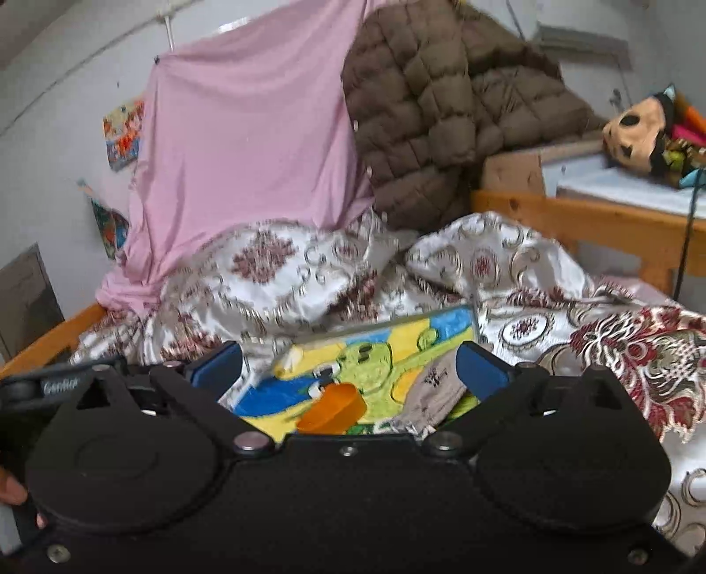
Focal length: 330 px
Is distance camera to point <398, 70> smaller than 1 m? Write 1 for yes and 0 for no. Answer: 1
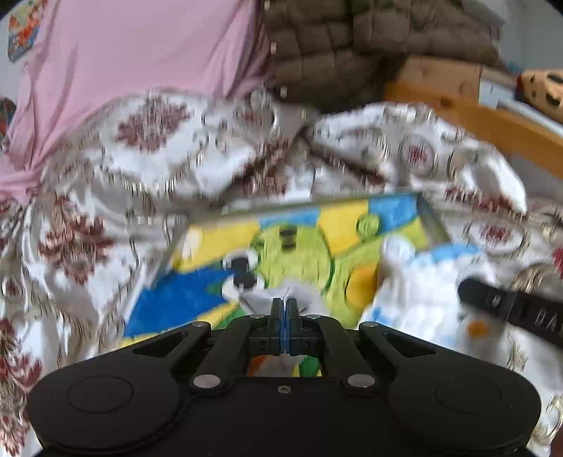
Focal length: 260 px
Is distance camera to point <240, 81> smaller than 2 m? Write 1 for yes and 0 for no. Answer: 1
